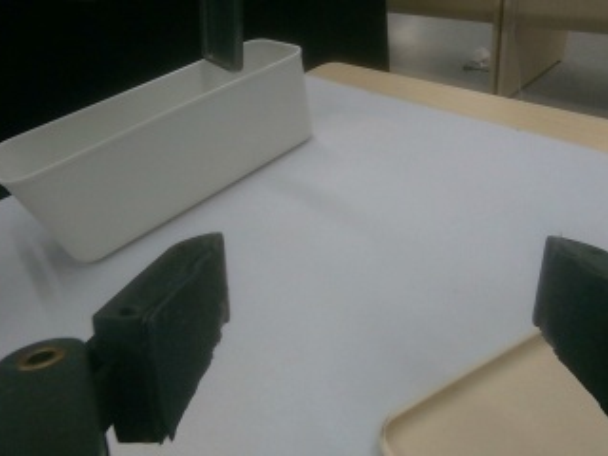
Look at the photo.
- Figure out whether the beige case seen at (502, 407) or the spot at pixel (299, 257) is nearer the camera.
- the beige case seen at (502, 407)
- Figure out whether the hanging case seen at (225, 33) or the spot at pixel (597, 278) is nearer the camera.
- the spot at pixel (597, 278)
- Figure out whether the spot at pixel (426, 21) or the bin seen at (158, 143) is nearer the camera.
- the bin seen at (158, 143)
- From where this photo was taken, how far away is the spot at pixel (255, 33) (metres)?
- about 1.164 metres
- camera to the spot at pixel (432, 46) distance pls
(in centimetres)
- about 245.8 centimetres
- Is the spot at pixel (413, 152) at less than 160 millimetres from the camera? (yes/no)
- no
